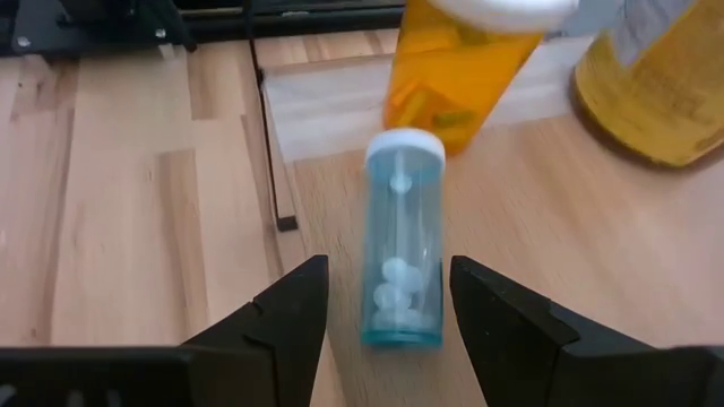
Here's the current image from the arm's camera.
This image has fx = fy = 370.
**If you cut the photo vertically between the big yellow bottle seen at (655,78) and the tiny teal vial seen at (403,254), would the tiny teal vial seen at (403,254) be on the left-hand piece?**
yes

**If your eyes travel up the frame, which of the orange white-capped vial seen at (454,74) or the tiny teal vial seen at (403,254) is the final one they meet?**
the orange white-capped vial

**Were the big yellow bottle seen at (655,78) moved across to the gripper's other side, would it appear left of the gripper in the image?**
yes

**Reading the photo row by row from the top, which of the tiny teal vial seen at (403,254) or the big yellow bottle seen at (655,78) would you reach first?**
the big yellow bottle

